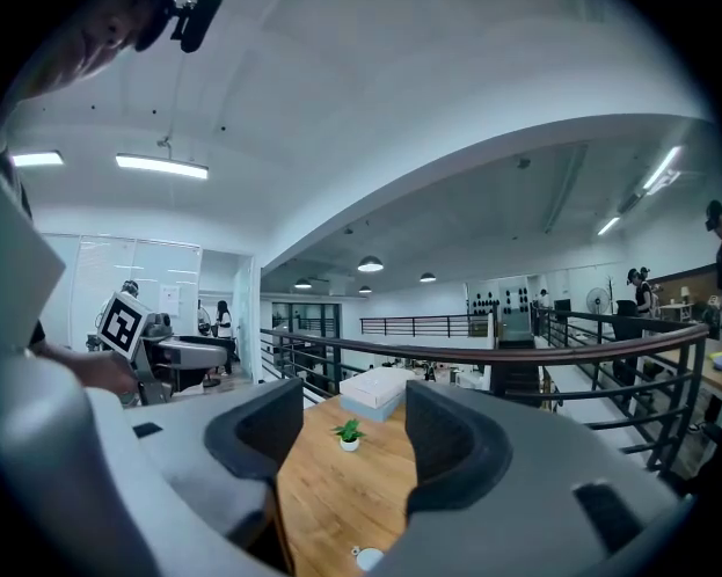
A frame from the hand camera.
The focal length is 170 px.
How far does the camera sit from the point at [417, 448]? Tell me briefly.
Approximately 6.5 centimetres.
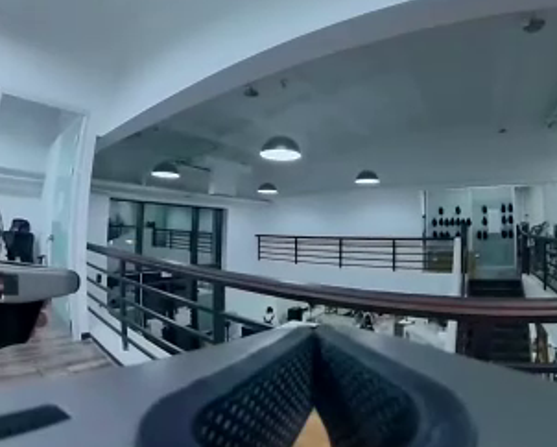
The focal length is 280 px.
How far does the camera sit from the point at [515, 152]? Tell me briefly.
Approximately 406.8 centimetres.
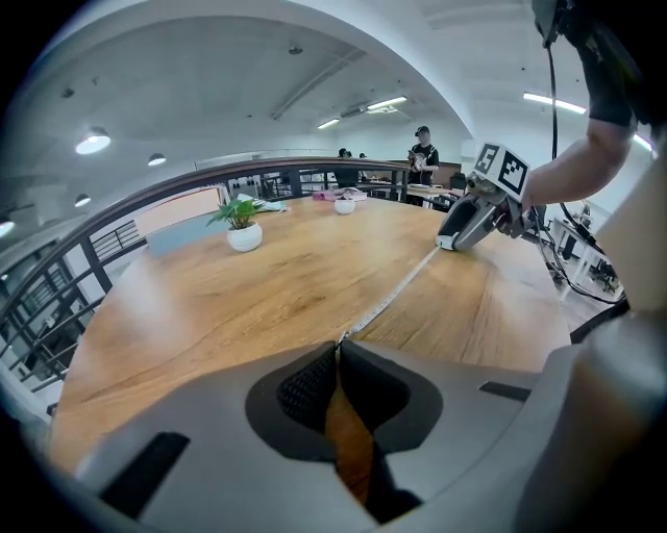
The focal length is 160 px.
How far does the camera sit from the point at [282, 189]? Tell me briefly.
Approximately 431.3 centimetres.
